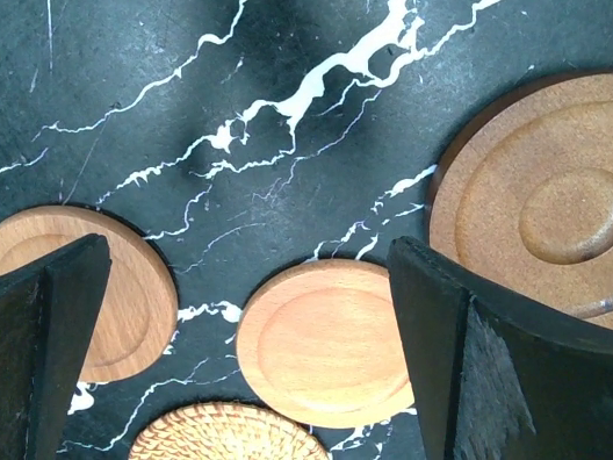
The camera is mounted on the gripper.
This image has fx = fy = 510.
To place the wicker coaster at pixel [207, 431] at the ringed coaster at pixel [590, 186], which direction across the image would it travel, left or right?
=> Right.
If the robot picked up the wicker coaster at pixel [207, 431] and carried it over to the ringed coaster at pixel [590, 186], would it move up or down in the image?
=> Up.
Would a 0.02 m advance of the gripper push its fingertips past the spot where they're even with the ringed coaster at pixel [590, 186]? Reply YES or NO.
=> NO.
